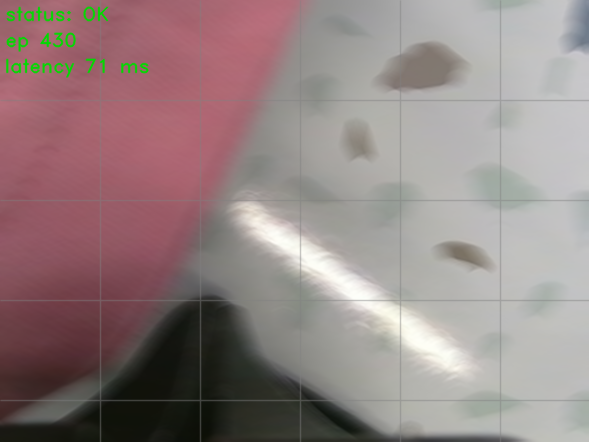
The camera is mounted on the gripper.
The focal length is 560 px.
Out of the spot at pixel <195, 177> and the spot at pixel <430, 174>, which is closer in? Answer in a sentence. The nearer to the camera, of the spot at pixel <195, 177> and the spot at pixel <430, 174>, is the spot at pixel <195, 177>.
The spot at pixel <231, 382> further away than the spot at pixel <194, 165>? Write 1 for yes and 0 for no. 1
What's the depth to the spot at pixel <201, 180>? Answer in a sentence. Judging by eye, the spot at pixel <201, 180> is 6.6 cm from the camera.
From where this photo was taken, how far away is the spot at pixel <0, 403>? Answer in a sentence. The spot at pixel <0, 403> sits 6.2 cm from the camera.
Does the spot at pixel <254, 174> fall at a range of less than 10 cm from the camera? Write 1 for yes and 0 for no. 0
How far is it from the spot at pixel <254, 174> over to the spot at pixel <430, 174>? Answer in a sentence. The direct distance between the spot at pixel <254, 174> and the spot at pixel <430, 174> works out to 5.0 cm.
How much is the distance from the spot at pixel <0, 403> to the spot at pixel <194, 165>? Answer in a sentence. The spot at pixel <0, 403> and the spot at pixel <194, 165> sit about 3.6 cm from each other.
